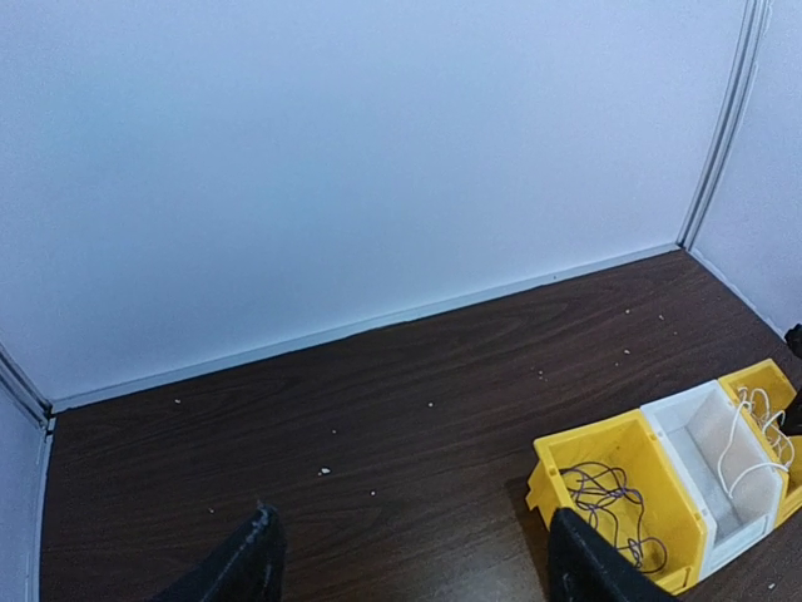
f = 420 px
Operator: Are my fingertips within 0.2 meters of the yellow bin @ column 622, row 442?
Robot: no
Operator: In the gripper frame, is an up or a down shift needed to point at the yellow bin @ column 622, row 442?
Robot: down
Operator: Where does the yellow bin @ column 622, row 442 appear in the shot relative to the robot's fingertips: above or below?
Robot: above
